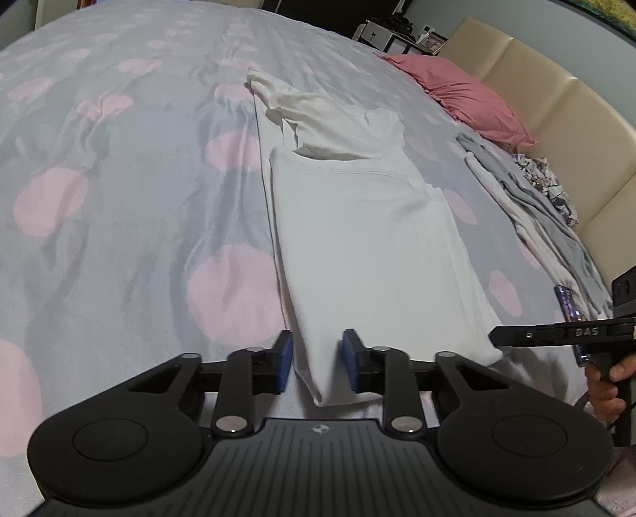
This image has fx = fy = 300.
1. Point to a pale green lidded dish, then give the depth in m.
I can't find the pale green lidded dish in this picture.
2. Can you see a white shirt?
yep
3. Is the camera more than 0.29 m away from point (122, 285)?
nope
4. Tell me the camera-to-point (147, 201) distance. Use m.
Depth: 0.199 m.
